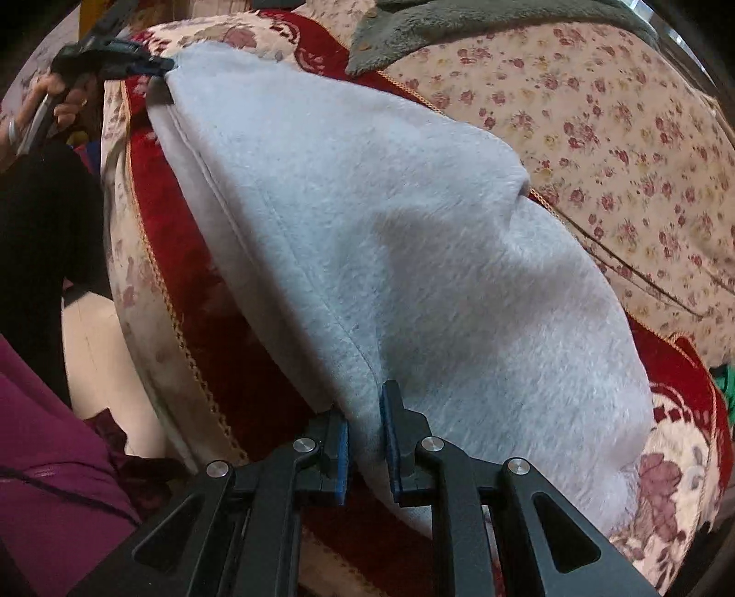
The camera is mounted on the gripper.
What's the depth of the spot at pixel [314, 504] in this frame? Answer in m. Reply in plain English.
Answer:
The distance from the camera to the spot at pixel [314, 504] is 0.065 m.
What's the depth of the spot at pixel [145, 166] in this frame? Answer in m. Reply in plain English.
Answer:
The picture puts the spot at pixel [145, 166] at a depth of 0.205 m.
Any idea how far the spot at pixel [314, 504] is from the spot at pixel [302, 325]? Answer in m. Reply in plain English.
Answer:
The direct distance between the spot at pixel [314, 504] and the spot at pixel [302, 325] works out to 0.064 m.
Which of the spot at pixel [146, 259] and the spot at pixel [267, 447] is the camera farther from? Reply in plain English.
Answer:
Of the spot at pixel [146, 259] and the spot at pixel [267, 447], the more remote from the camera is the spot at pixel [146, 259].
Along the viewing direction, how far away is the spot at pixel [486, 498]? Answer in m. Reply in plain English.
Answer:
From the viewpoint of this photo, the spot at pixel [486, 498] is 0.062 m away.
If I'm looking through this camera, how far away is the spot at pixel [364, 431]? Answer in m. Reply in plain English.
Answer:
The depth of the spot at pixel [364, 431] is 0.094 m.
